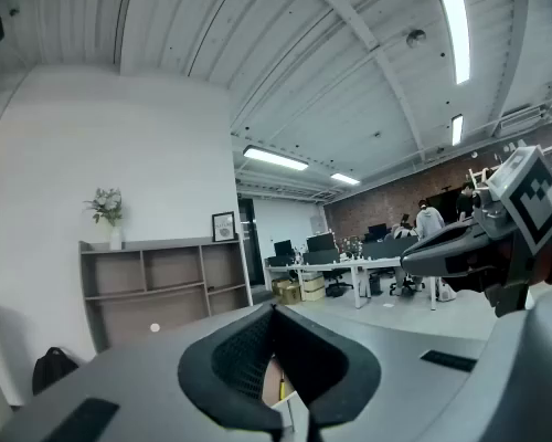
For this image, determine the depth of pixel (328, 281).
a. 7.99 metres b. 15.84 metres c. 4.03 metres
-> c. 4.03 metres
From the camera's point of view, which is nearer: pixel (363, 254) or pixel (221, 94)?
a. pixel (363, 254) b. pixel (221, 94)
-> b. pixel (221, 94)
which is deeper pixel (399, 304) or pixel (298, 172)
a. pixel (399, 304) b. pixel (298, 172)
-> b. pixel (298, 172)
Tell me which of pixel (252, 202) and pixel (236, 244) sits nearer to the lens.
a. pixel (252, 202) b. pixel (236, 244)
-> b. pixel (236, 244)
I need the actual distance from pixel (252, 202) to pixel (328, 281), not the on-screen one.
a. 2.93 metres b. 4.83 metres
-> a. 2.93 metres
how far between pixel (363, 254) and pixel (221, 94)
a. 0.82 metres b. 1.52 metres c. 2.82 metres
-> c. 2.82 metres
